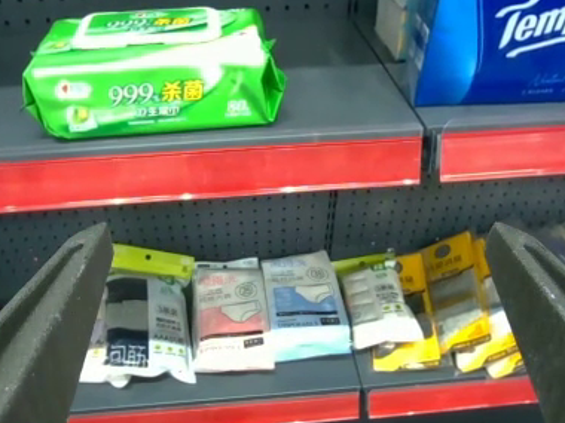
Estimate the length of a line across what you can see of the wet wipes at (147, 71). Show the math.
True span ≈ 18.8 cm
Edge pixels: (23, 80), (275, 62)
Span in pixels = sqrt((275 - 23)^2 + (80 - 62)^2) = 253 px
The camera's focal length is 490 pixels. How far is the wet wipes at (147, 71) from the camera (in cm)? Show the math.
Distance = focal length * true span / span in pixels = 490 * 18.8 / 253 = 36.4 cm
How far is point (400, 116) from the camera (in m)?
0.41
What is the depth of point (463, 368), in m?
0.72
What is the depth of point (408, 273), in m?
0.83
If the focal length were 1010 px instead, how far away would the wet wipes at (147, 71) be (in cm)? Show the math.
Distance = focal length * true span / span in pixels = 1010 * 18.8 / 253 = 75.1 cm
